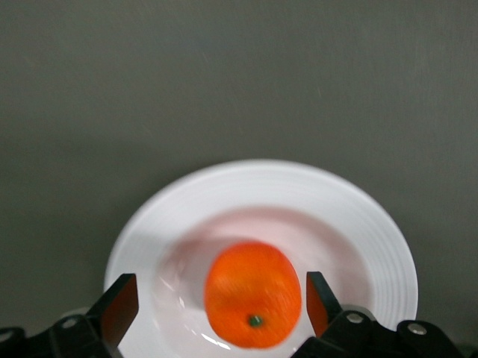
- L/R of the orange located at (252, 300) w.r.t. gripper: Right
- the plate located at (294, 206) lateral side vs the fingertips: Right
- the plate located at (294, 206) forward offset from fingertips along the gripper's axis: 1.3 in
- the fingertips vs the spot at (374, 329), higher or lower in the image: Higher
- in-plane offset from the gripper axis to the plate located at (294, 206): Right: 1.8 in, up: 1.7 in
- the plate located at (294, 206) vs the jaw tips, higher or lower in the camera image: Higher
